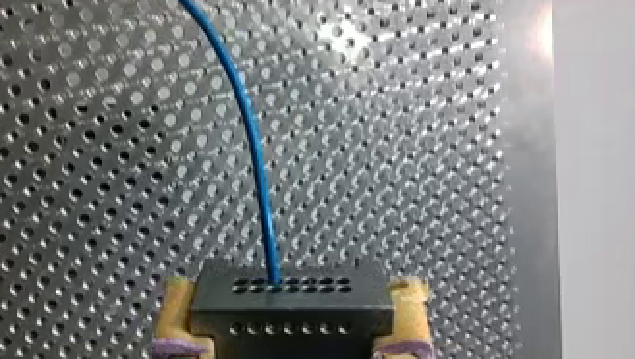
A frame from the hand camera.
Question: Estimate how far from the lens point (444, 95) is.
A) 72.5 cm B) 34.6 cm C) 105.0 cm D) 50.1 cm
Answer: D)

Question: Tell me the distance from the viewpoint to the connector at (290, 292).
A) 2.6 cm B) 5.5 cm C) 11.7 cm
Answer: C)

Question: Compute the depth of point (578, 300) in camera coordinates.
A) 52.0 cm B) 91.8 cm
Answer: B)

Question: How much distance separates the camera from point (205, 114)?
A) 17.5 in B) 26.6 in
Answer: A)

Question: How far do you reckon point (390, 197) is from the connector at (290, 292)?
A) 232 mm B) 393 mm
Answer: B)

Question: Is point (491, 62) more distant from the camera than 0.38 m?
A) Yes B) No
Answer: A)

